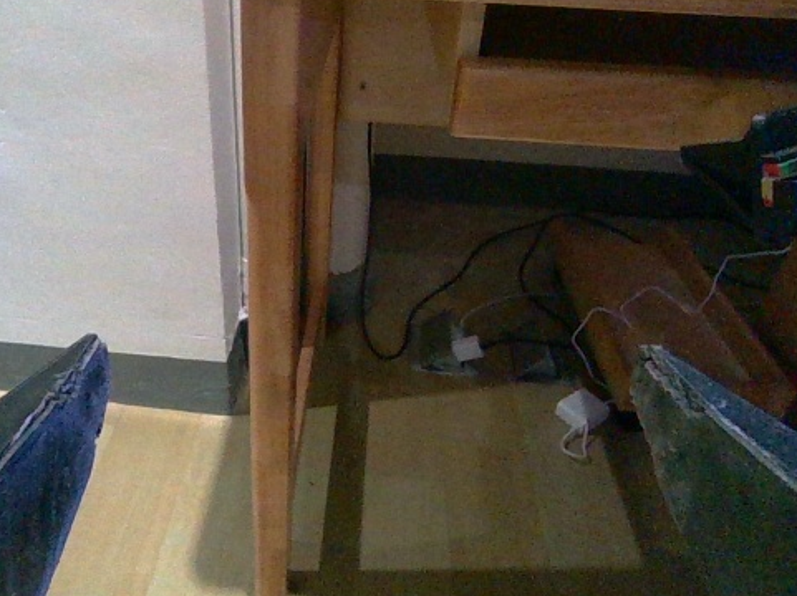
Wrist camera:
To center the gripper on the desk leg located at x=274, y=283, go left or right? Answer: Left.
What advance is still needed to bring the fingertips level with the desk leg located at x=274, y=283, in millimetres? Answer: 346 millimetres.
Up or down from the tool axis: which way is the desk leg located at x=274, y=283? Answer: Down.
